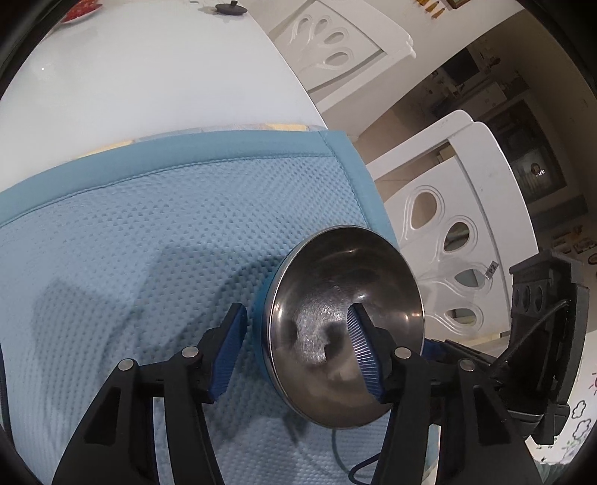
camera to the spot at x=338, y=334 distance pls
[inches] Tell me briefly. I'd estimate 5.6 inches.
How far back from the lens is the spot at x=180, y=104? [inches] Tell me briefly. About 6.9 inches from the camera.
What distance separates the spot at x=384, y=88 from the camera? [inches] Tell me briefly. Around 11.5 inches.
The spot at x=434, y=310 is how far from the camera? [inches] Tell me briefly. 11.4 inches, roughly.
Distance from camera: which is greater, the spot at x=412, y=375 or the spot at x=128, y=301? Tell me briefly. The more distant is the spot at x=128, y=301.
